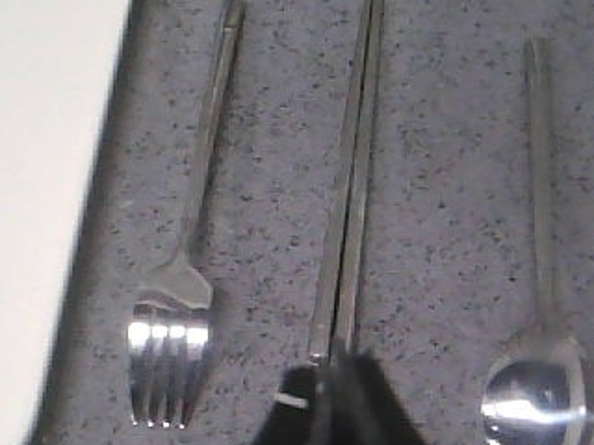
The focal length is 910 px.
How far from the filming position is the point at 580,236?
0.320 meters

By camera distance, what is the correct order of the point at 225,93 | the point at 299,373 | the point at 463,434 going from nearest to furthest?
1. the point at 299,373
2. the point at 463,434
3. the point at 225,93

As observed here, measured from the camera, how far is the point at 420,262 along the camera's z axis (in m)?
0.313

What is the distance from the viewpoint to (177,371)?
0.290 m

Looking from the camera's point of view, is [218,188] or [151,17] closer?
[218,188]

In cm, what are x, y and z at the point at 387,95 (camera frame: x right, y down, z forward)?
(3.5, -5.0, 35.5)

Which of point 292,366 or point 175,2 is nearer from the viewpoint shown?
point 292,366

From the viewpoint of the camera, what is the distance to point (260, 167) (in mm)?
334

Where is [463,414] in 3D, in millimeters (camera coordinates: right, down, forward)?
(51, 59, 284)

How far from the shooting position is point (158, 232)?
318 millimetres

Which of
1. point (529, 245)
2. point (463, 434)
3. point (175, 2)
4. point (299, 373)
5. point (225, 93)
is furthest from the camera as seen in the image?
point (175, 2)

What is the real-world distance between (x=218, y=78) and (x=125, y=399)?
131 millimetres

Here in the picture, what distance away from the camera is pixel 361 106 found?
0.350m

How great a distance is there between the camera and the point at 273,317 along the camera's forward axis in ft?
0.986

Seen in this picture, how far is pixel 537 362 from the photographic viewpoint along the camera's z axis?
0.293 meters

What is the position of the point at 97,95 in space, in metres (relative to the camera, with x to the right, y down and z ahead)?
(-0.075, -0.048, 0.346)

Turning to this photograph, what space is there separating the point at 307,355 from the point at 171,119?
109 millimetres

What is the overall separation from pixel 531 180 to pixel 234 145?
110mm

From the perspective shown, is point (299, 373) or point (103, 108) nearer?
point (299, 373)

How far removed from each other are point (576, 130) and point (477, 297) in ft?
0.282

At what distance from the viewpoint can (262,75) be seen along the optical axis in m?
0.359

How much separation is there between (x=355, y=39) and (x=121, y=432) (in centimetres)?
18.2

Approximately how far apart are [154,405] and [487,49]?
19.4 centimetres
